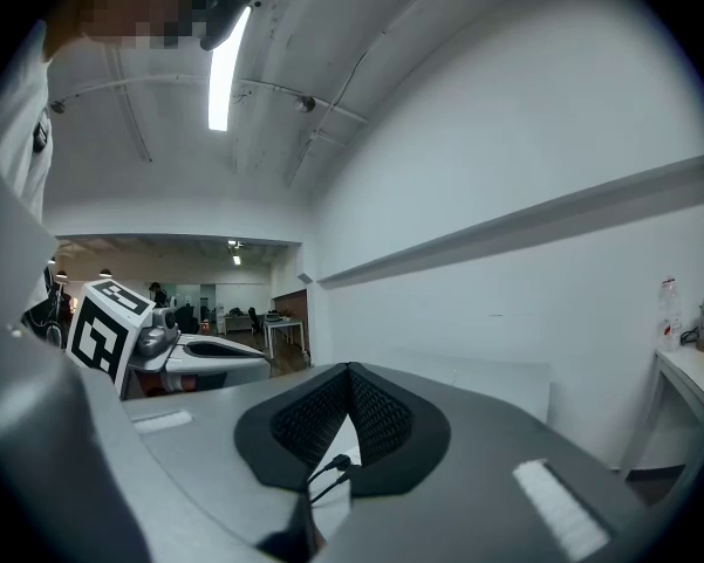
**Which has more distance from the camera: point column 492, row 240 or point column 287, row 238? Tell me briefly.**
Point column 287, row 238 is further away.

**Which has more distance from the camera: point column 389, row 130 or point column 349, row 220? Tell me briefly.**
Point column 349, row 220 is further away.

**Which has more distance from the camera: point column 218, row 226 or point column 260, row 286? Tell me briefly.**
Point column 260, row 286 is further away.

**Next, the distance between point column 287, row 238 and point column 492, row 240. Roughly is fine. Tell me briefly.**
About 262 centimeters, straight-line.

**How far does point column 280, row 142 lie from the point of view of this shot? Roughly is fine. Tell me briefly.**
Estimated at 194 centimeters.

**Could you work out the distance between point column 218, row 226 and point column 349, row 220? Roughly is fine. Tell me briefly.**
Approximately 188 centimeters.

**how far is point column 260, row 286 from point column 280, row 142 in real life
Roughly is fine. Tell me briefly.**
Just about 463 centimeters.

